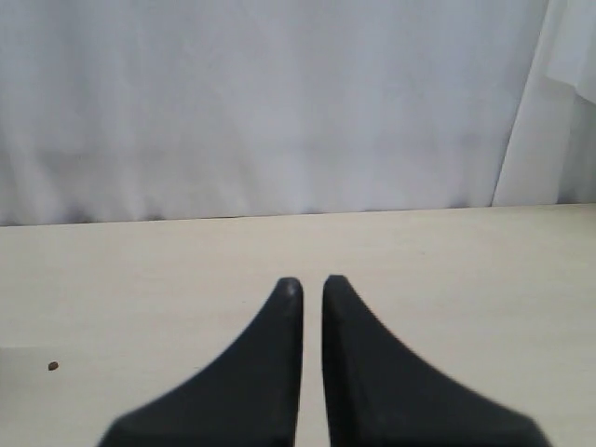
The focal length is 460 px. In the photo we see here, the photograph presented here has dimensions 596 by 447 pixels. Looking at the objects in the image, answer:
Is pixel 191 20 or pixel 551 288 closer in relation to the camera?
pixel 551 288

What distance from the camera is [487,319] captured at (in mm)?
468

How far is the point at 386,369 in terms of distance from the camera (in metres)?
0.073

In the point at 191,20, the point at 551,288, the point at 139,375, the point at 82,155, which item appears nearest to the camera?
the point at 139,375

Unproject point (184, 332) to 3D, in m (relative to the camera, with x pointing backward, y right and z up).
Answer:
(-0.459, -0.112, -0.127)

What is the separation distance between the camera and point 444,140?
0.670 m

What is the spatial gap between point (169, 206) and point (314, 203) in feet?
0.727

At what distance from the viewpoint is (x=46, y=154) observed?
65.6 centimetres

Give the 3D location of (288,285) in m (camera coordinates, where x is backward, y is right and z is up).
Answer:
(-0.110, -0.002, -0.019)

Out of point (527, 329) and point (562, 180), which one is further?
point (562, 180)

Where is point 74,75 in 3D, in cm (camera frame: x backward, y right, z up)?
(-60.9, -29.2, 17.0)

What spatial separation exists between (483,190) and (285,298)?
67.7cm

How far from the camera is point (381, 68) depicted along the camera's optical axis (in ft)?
2.032

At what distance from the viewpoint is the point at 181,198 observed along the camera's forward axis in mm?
695

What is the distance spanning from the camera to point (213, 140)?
0.654 metres

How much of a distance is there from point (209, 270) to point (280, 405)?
1.715ft

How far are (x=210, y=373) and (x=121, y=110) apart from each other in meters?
0.624

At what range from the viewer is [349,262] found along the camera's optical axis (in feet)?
1.894

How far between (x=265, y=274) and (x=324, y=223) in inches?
6.29

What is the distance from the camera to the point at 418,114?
25.60 inches

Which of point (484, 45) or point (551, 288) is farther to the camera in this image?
point (484, 45)

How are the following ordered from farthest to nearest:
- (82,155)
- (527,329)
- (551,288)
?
(82,155)
(551,288)
(527,329)

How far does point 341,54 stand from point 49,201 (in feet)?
1.558
